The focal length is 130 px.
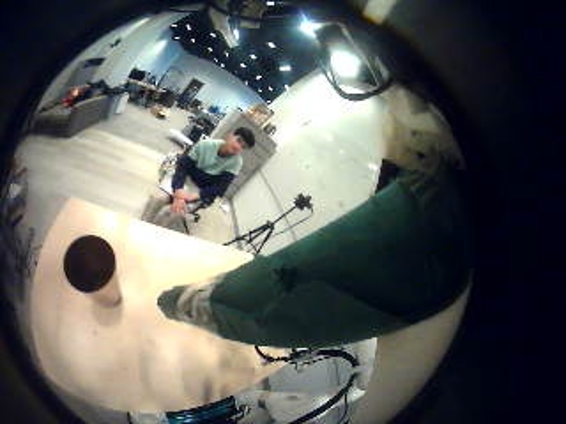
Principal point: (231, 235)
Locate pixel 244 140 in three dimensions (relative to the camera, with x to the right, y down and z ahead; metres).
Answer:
(0.088, -0.736, 0.884)

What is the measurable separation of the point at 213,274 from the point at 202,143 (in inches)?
41.45

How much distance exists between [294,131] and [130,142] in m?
2.846

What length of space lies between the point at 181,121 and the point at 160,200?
14.483 ft

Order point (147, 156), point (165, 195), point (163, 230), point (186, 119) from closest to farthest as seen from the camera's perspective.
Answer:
point (163, 230)
point (165, 195)
point (147, 156)
point (186, 119)

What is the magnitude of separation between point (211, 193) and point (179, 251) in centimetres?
64.6

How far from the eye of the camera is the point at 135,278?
1.291ft

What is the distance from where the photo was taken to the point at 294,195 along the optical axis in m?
1.514

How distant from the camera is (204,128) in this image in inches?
115.30

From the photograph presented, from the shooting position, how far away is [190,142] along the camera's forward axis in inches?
100.06

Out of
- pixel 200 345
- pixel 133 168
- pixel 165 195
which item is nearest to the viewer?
pixel 200 345

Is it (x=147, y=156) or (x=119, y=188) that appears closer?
(x=119, y=188)

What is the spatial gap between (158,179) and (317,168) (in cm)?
214.1

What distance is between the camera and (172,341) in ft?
1.158

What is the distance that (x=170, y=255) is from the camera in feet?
1.778

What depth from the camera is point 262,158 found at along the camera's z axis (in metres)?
2.011

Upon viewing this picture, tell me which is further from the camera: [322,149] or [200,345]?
[322,149]

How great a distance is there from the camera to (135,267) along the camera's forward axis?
0.412 meters

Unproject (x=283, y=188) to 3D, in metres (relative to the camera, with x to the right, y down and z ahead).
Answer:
(0.680, -0.641, 1.667)

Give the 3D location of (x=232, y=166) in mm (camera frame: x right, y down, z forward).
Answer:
(-8, -606, 1089)

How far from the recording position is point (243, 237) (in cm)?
121.2

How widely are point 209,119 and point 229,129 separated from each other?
83.75 inches

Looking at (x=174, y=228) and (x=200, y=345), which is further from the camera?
(x=174, y=228)
